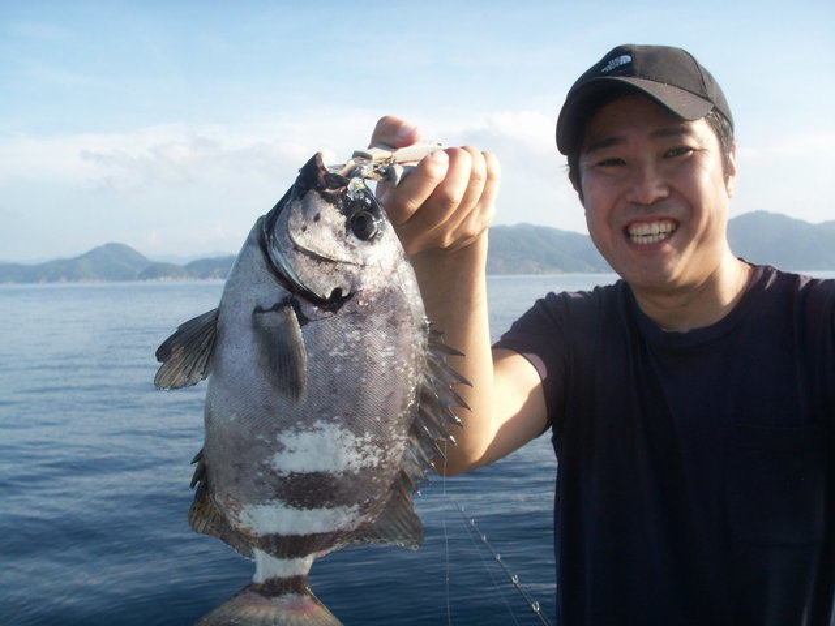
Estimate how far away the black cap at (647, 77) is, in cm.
92.0
